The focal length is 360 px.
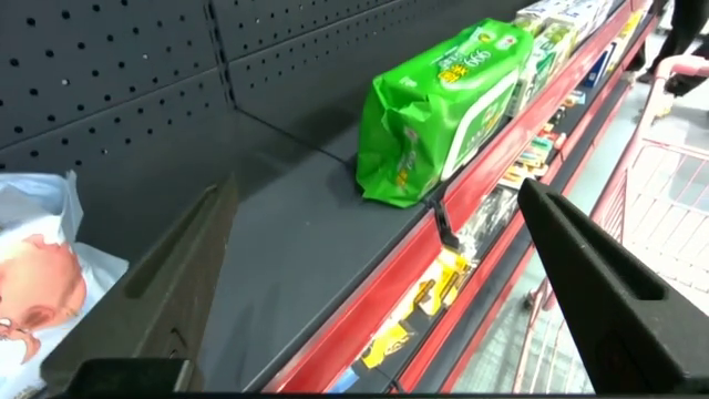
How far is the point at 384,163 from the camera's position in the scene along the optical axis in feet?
1.021

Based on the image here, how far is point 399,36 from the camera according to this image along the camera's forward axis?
2.173ft

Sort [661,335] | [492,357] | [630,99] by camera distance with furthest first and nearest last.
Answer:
[630,99], [492,357], [661,335]

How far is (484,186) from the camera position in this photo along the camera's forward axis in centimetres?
38.6

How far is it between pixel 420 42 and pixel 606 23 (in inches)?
14.61

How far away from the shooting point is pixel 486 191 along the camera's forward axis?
1.272ft

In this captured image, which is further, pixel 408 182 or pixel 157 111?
pixel 157 111

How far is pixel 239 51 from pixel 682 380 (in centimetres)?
49.8

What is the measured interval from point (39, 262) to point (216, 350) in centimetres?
11.1

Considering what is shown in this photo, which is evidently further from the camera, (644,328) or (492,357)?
(492,357)

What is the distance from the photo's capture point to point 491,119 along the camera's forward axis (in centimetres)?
33.2

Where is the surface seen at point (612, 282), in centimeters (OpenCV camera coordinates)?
(6.0, 1.8, 8.5)

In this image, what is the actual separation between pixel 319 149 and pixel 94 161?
0.767 feet

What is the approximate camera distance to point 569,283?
100 mm

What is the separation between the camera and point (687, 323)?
0.244 ft

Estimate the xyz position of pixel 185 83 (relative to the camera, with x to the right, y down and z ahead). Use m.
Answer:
(-0.196, -0.142, 0.422)

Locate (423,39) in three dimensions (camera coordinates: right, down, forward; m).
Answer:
(0.124, -0.297, 0.648)

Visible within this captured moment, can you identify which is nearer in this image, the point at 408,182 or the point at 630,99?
the point at 408,182

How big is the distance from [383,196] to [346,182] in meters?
0.052

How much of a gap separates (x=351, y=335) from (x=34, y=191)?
0.712 feet

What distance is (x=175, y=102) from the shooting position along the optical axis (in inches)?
16.55

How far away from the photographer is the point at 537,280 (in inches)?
51.15

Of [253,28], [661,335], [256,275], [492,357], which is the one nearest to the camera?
[661,335]
